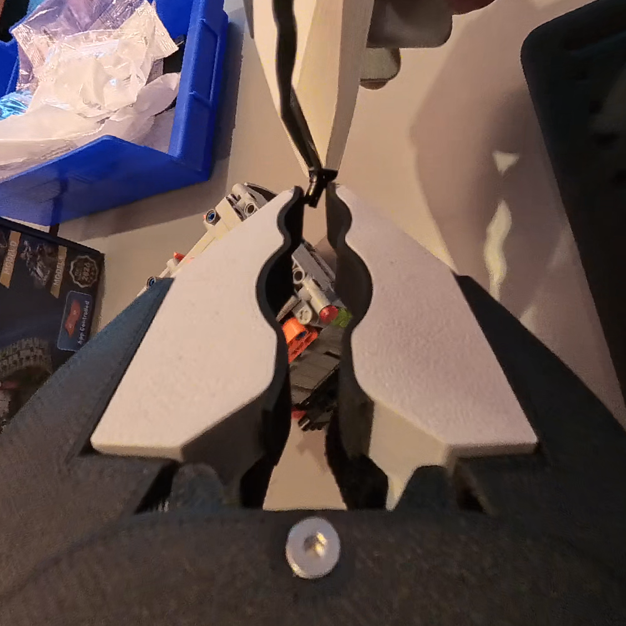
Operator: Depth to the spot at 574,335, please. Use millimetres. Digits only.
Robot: 221
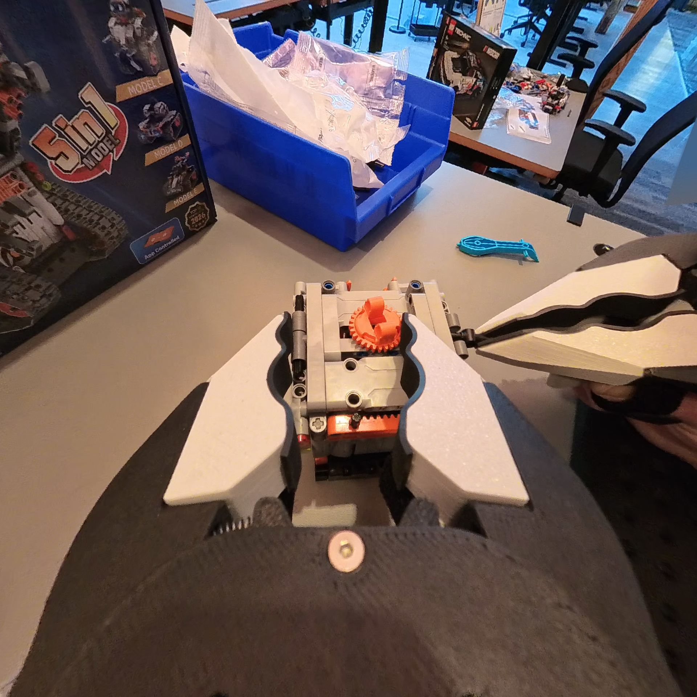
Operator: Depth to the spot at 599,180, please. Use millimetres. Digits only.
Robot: 1543
